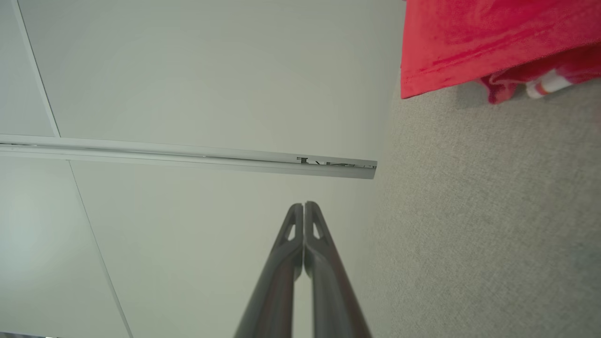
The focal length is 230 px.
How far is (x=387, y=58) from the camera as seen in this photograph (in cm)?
63.1

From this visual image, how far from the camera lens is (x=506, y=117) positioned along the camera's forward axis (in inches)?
6.06

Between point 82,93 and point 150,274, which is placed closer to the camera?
point 82,93

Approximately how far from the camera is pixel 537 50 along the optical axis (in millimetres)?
98

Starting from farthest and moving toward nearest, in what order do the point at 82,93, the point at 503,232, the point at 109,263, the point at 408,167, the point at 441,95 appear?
the point at 109,263 → the point at 82,93 → the point at 408,167 → the point at 441,95 → the point at 503,232

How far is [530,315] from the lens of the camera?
12.6 cm

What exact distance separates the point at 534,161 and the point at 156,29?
31.90 inches

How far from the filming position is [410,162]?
28.2cm

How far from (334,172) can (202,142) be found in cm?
43.1

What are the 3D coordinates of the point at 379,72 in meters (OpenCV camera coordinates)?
(0.221, -0.324, 0.644)

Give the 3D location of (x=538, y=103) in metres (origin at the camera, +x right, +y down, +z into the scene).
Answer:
(0.143, -0.050, 0.132)

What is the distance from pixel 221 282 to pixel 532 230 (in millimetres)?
1010

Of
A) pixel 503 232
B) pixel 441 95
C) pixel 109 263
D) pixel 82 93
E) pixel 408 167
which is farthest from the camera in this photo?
pixel 109 263

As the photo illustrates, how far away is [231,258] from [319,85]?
69.9 centimetres

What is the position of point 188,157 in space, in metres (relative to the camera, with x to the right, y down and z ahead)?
(-0.358, -0.099, 0.745)

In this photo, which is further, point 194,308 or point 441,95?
point 194,308

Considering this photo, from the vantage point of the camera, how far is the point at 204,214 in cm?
82.4

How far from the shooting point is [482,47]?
131 millimetres

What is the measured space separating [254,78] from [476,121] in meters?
0.599

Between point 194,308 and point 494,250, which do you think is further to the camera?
point 194,308

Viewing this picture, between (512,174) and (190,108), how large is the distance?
2.442 ft

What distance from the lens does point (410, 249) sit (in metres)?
0.257

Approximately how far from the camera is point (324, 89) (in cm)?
66.3
